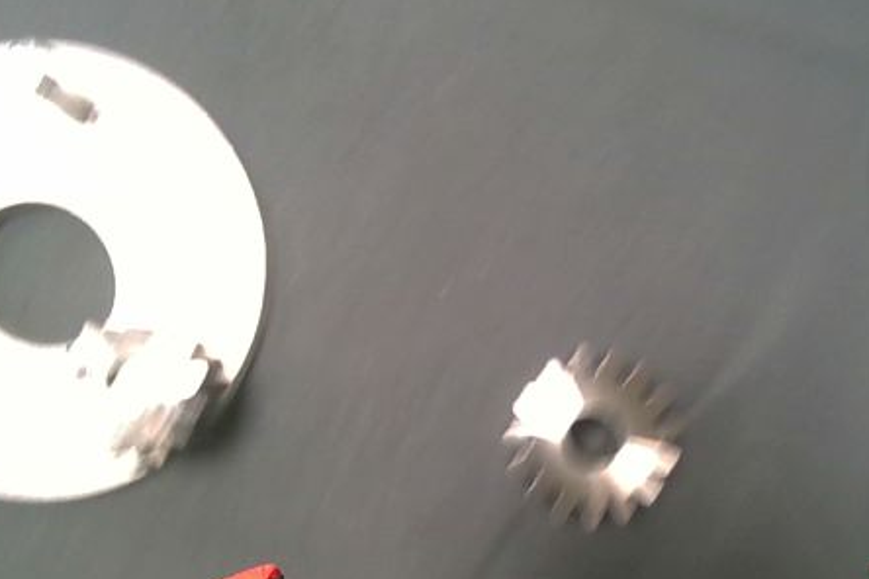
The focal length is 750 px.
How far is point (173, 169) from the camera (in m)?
0.238
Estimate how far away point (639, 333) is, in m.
0.249
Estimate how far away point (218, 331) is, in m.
0.241
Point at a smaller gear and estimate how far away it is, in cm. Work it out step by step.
Pixel: (594, 429)
Edge pixels: (528, 384), (657, 495)
Size in pixels = sqrt((657 - 528)^2 + (495 - 384)^2) = 170 px
Real size ≈ 5.0 cm
Depth = focal length * real size / size in pixels = 750 * 5.0 / 170 = 22.1 cm
